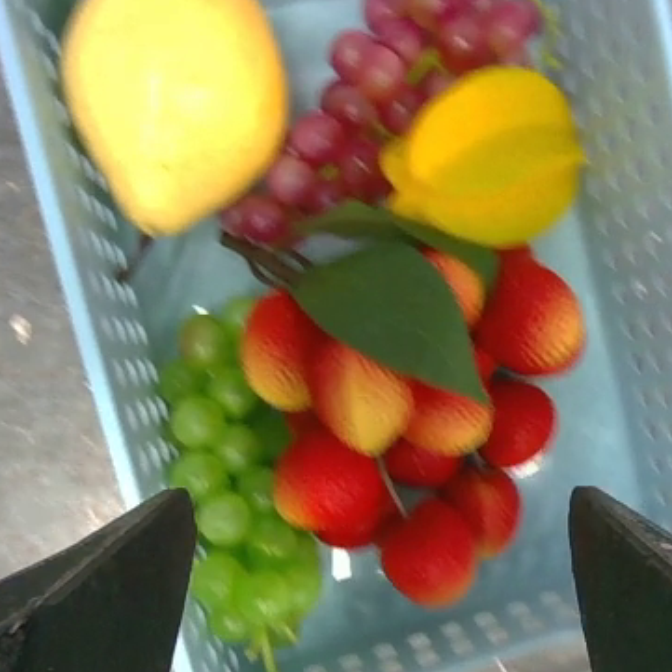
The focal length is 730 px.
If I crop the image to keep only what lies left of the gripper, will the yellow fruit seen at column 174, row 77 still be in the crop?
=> Yes
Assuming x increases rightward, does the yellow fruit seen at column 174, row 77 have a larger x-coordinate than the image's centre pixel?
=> No
